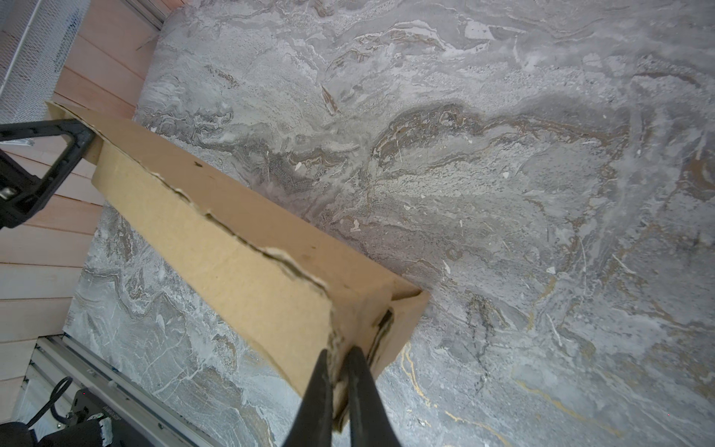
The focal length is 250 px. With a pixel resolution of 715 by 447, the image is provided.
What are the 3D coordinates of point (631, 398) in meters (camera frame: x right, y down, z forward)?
(0.204, 0.117, 0.176)

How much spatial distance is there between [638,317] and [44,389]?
86.1 cm

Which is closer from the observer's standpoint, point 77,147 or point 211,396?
point 77,147

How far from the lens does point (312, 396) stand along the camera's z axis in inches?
2.74

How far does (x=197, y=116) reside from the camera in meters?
0.462

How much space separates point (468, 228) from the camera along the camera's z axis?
240 mm

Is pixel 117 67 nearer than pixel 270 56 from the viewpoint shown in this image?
No

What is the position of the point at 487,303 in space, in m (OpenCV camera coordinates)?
(0.131, 0.071, 0.221)

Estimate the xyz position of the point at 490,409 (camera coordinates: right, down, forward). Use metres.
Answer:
(0.124, 0.146, 0.205)

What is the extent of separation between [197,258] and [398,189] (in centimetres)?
20.2

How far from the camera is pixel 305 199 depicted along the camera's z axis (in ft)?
1.064

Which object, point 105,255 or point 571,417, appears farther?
point 105,255

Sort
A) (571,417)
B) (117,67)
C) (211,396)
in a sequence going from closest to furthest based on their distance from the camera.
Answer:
1. (571,417)
2. (211,396)
3. (117,67)

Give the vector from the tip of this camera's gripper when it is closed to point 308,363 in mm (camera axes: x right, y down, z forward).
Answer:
(-12, 9, 16)

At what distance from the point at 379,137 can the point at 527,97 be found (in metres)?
0.148

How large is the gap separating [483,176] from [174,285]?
0.443 m

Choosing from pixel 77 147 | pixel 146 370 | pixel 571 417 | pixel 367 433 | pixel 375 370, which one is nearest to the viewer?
pixel 367 433

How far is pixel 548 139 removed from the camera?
229mm

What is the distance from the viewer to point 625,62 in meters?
0.219

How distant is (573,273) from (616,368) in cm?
6.4

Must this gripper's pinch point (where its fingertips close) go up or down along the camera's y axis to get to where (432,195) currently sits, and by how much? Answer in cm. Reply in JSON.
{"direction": "up", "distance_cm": 7.3}

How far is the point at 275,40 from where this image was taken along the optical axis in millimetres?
419

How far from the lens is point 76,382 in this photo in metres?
0.434

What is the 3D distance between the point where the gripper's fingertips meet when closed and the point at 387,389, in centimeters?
18.3

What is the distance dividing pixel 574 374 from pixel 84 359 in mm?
717

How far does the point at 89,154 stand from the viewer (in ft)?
0.710

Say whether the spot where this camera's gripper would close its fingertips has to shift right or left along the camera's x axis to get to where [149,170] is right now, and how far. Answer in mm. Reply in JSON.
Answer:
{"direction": "left", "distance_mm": 131}
